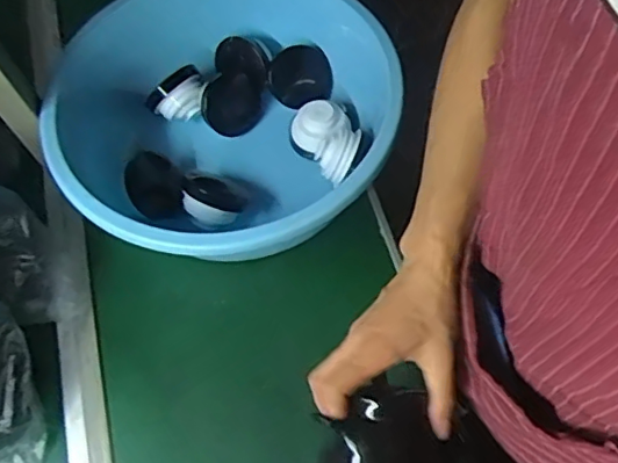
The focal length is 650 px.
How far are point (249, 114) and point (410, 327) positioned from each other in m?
0.391

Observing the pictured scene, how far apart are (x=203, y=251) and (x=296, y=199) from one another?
0.570 feet

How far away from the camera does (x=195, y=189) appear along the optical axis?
709 mm

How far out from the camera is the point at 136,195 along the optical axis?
0.749m

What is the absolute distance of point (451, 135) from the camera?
477 mm

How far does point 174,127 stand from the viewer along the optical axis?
30.74 inches

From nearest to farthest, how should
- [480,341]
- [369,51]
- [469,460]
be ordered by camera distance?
[480,341], [469,460], [369,51]

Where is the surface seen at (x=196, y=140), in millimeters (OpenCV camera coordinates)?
(-133, -109, 786)

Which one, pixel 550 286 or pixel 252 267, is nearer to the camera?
pixel 550 286

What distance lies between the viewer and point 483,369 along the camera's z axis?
49.1cm

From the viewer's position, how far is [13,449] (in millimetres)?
643

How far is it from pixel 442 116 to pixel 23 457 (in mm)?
504

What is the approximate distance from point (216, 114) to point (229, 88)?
0.112ft

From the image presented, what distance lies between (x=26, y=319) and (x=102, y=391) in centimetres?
11.1

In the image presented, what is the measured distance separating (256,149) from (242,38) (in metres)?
0.139

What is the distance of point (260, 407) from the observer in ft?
2.234

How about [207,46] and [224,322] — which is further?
[207,46]

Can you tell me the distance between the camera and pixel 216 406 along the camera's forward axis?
680mm

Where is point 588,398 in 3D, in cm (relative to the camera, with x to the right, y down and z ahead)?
(18.5, 11.0, 42.7)

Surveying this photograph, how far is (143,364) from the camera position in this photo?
2.249ft

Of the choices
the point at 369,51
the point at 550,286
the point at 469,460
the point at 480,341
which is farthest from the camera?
the point at 369,51

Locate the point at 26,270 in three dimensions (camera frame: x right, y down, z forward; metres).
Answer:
(-0.280, 0.038, 0.672)
